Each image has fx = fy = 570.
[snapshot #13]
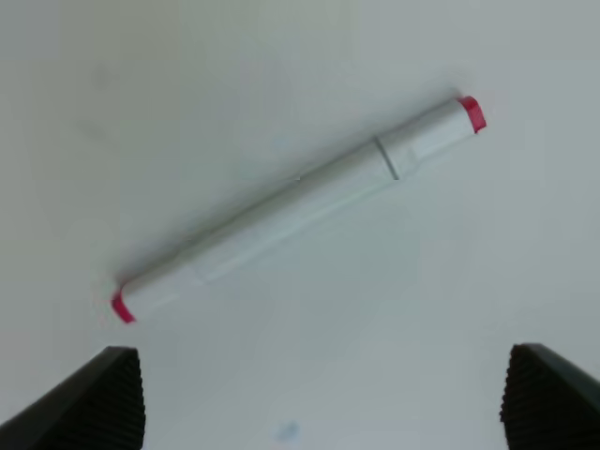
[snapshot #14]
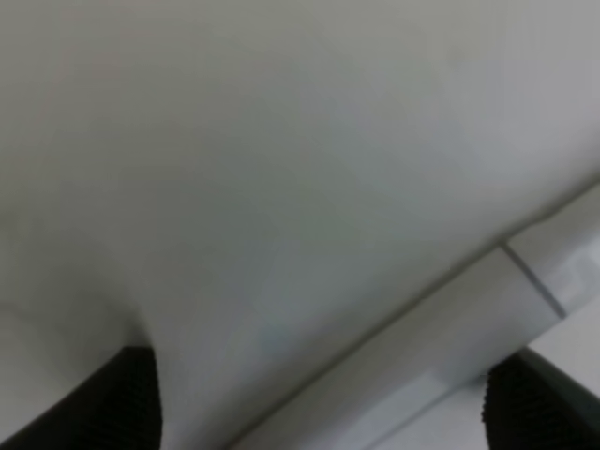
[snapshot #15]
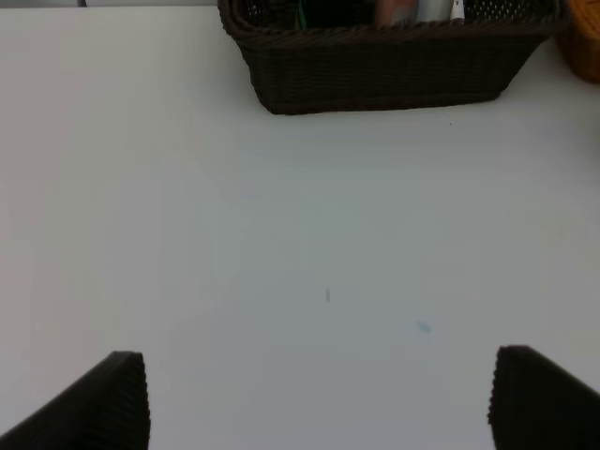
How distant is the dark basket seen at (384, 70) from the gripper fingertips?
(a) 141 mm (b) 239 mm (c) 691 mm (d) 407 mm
(d)
